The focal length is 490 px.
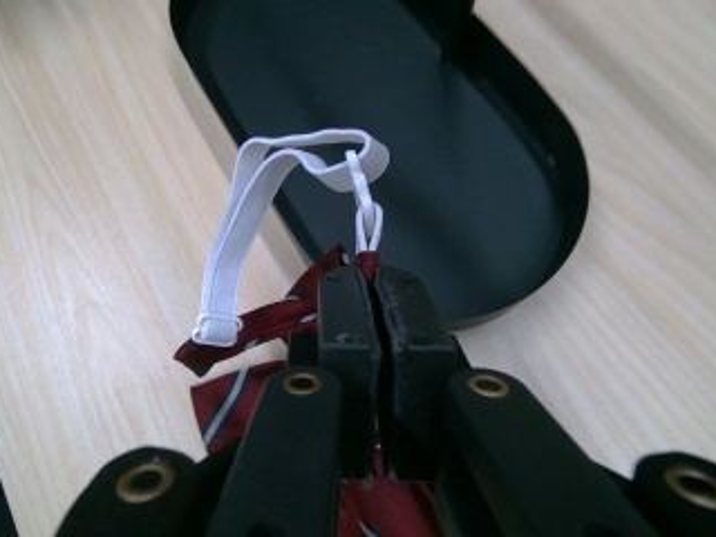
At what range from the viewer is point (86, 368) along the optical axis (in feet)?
0.795

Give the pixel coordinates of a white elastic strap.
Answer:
(229, 240)

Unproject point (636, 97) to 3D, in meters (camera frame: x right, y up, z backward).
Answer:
(0.164, 0.101, -0.301)

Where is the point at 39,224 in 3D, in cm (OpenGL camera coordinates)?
(-18.7, 2.6, -26.7)

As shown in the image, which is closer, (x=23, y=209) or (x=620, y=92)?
(x=23, y=209)

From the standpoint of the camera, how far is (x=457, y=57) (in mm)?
301

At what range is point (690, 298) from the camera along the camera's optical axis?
263 mm

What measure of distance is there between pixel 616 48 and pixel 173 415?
13.23 inches

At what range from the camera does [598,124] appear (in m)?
0.296

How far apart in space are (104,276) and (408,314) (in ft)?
0.748

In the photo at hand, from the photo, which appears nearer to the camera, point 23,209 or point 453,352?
point 453,352

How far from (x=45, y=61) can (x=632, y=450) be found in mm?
409

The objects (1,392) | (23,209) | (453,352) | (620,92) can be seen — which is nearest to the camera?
(453,352)

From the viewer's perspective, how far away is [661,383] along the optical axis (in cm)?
24.8

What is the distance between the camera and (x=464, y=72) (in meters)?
0.302

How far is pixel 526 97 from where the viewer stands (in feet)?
0.916

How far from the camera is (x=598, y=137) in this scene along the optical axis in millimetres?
293

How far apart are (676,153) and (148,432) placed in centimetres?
32.5
